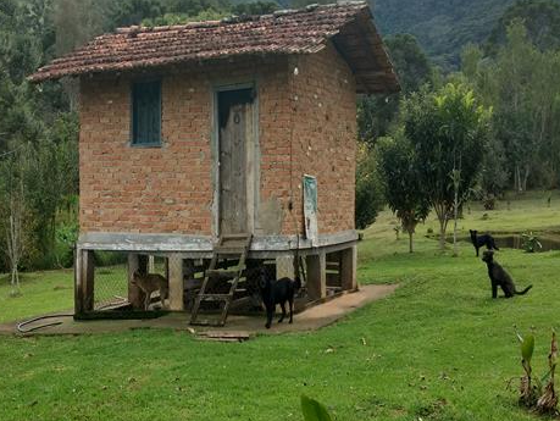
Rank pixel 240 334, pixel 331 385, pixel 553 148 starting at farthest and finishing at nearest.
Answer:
pixel 553 148, pixel 240 334, pixel 331 385

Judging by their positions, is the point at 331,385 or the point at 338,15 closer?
the point at 331,385

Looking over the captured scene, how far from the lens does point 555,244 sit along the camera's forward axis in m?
25.0

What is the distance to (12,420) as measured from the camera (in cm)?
760

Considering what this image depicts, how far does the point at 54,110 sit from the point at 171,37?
38353mm

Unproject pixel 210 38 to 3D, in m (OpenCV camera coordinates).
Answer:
(-1.37, -3.37, 13.64)

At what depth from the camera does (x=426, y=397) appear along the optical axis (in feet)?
24.6

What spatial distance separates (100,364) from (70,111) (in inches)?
1677

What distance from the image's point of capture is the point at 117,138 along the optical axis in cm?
1379

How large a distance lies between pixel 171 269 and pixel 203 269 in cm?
226

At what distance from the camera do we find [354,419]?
6917 mm

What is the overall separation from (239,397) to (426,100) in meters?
18.9

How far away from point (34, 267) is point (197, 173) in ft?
55.6

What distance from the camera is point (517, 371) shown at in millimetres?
8570

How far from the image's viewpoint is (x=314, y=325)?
39.9 feet

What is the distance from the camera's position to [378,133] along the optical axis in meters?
53.5

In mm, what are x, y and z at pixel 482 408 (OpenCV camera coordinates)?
(2065, 2025, 7197)

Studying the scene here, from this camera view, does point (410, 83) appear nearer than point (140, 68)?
No

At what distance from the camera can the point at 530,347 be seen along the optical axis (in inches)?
281

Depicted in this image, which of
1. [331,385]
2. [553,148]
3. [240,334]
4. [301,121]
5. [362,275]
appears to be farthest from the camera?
[553,148]

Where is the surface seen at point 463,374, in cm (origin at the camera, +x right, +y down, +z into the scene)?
(223, 200, 860)

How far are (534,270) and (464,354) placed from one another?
8207 mm

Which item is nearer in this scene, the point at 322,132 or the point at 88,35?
the point at 322,132
